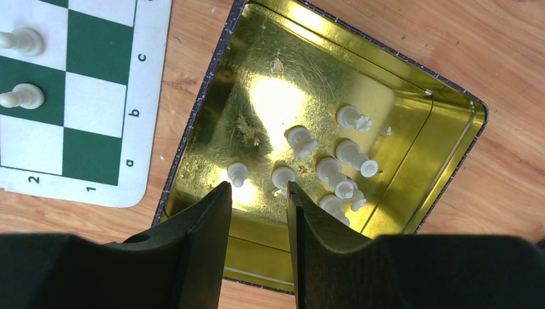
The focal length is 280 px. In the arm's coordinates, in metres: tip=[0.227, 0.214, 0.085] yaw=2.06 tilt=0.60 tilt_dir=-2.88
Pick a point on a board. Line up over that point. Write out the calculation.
Board: at (76, 143)
Going straight down, the gripper lands at: (250, 155)
Gap right in the picture ≈ -0.120 m
Gap up in the picture ≈ 0.014 m
Picture right, in the arm's axes = (cos(yaw), sin(yaw)) = (cos(2.06), sin(2.06)) = (-0.470, 0.883)
Picture up, in the arm's axes = (-sin(yaw), cos(yaw)) = (-0.883, -0.470)
Move = gap right × picture right + gap up × picture up = -0.120 × (-0.470, 0.883) + 0.014 × (-0.883, -0.470) = (0.044, -0.113) m
Target = tip + move = (0.227, 0.214) + (0.044, -0.113) = (0.271, 0.101) m
Length of the move = √(0.044² + (-0.113)²) = 0.121 m
Already lined up (within 0.02 m)? 0.121 ≥ 0.02, so no
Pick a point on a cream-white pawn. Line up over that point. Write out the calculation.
Cream-white pawn: at (25, 96)
Going straight down, the gripper lands at: (250, 155)
Gap right in the picture ≈ -0.141 m
Gap up in the picture ≈ 0.047 m
Picture right, in the arm's axes = (cos(yaw), sin(yaw)) = (cos(2.06), sin(2.06)) = (-0.470, 0.883)
Picture up, in the arm's axes = (-sin(yaw), cos(yaw)) = (-0.883, -0.470)
Move = gap right × picture right + gap up × picture up = -0.141 × (-0.470, 0.883) + 0.047 × (-0.883, -0.470) = (0.025, -0.147) m
Target = tip + move = (0.227, 0.214) + (0.025, -0.147) = (0.252, 0.067) m
Length of the move = √(0.025² + (-0.147)²) = 0.149 m
Already lined up (within 0.02 m)? 0.149 ≥ 0.02, so no
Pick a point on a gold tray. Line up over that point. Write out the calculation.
Gold tray: at (295, 67)
Going straight down, the gripper lands at: (250, 155)
Gap right in the picture ≈ 0.033 m
Gap up in the picture ≈ 0.064 m
Picture right, in the arm's axes = (cos(yaw), sin(yaw)) = (cos(2.06), sin(2.06)) = (-0.470, 0.883)
Picture up, in the arm's axes = (-sin(yaw), cos(yaw)) = (-0.883, -0.470)
Move = gap right × picture right + gap up × picture up = 0.033 × (-0.470, 0.883) + 0.064 × (-0.883, -0.470) = (-0.072, -0.001) m
Target = tip + move = (0.227, 0.214) + (-0.072, -0.001) = (0.155, 0.213) m
Length of the move = √((-0.072)² + (-0.001)²) = 0.072 m
Already lined up (within 0.02 m)? 0.072 ≥ 0.02, so no
